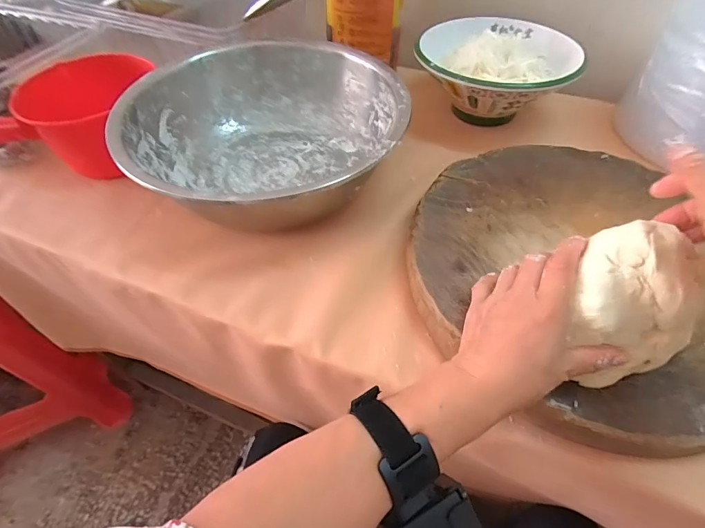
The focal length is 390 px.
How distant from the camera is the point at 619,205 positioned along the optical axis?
0.422 m

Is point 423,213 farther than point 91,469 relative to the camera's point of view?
No

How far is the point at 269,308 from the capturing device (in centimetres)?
40.2

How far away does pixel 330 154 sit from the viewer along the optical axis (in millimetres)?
566

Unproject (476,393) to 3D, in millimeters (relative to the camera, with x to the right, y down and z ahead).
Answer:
(81, 85, 253)

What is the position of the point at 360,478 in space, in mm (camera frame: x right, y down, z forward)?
(5, 122, 220)

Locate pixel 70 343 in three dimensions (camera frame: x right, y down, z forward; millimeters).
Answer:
(-521, 146, 713)

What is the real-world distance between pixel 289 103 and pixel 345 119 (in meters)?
0.098

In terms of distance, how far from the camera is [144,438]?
39.54 inches

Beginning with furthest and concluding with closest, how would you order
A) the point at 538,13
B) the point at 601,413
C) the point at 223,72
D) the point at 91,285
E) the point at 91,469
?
the point at 91,469 > the point at 538,13 > the point at 223,72 > the point at 91,285 > the point at 601,413

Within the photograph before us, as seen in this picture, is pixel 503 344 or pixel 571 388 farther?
pixel 571 388

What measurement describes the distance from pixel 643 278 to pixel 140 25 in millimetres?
785

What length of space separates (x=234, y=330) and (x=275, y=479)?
0.209 meters

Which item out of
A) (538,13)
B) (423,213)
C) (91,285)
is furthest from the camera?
(538,13)

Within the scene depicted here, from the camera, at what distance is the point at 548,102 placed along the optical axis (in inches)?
24.54

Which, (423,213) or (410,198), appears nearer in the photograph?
(423,213)

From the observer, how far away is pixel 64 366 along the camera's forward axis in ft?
2.966

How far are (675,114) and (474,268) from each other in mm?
360

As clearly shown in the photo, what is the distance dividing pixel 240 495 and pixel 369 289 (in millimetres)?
238

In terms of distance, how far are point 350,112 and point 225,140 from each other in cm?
19.2

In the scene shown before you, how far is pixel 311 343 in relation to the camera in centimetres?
37.3

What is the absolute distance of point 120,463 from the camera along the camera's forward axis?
3.182 ft

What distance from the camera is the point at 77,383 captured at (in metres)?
0.947
